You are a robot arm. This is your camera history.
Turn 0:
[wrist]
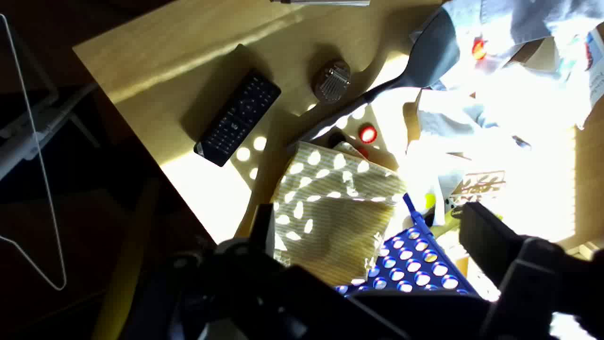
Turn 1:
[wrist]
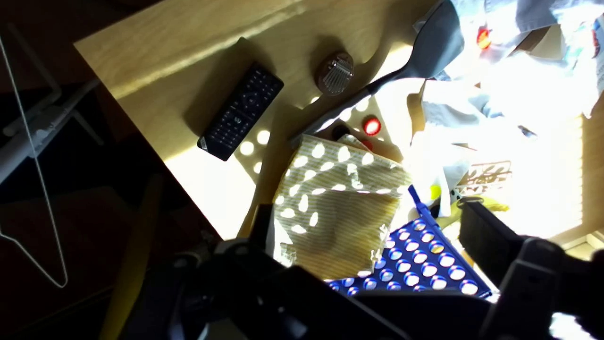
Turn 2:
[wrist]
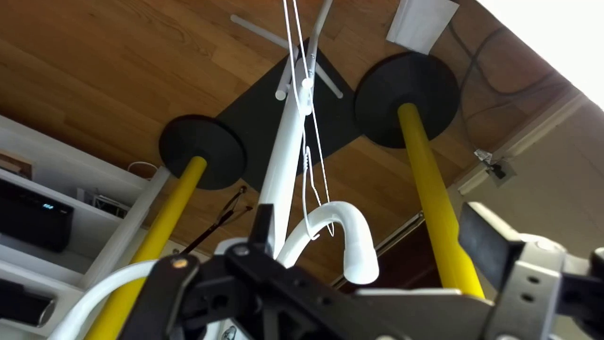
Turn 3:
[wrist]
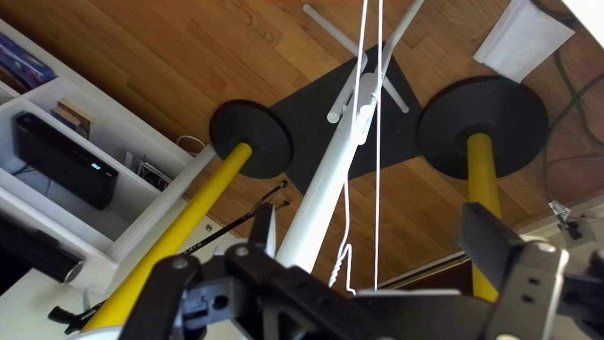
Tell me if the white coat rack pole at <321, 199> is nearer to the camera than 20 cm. No.
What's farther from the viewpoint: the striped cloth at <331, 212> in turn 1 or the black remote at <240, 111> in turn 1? The striped cloth.
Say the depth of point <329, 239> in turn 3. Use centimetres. 168.1 cm.
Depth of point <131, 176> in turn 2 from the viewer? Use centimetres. 143.9 cm.
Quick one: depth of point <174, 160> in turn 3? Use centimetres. 142.6 cm.
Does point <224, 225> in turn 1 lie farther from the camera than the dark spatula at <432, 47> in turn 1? Yes.
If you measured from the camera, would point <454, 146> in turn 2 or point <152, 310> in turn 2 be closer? Point <152, 310> in turn 2.
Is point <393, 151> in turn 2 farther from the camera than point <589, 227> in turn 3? Yes.
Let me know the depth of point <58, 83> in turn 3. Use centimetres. 134.3 cm.
